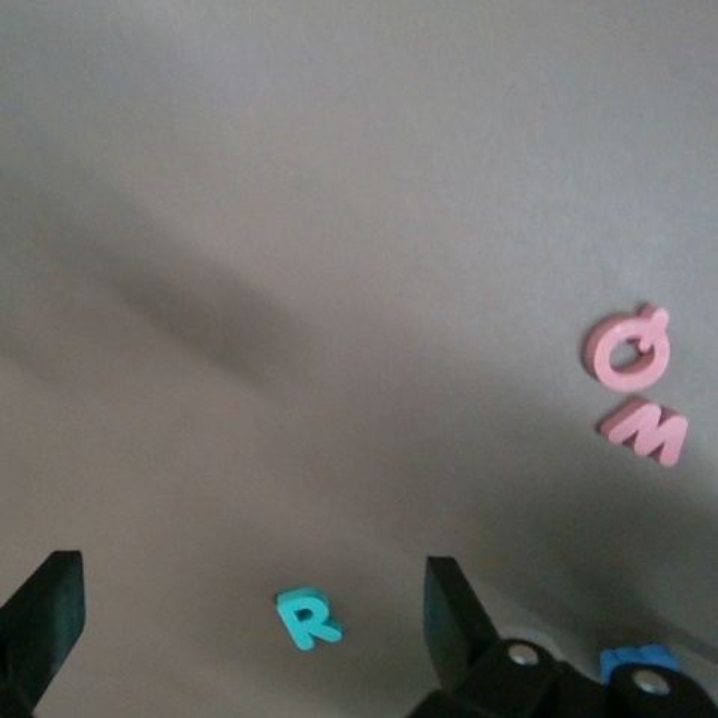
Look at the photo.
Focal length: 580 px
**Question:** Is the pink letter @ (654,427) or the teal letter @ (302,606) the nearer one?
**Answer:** The pink letter is the nearer one.

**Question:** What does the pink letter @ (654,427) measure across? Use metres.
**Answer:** Roughly 0.024 metres.

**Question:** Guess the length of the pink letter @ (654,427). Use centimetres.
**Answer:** My estimate is 3.4 centimetres.

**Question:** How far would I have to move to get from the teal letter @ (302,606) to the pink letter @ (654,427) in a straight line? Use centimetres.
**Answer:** They're about 18.9 centimetres apart.

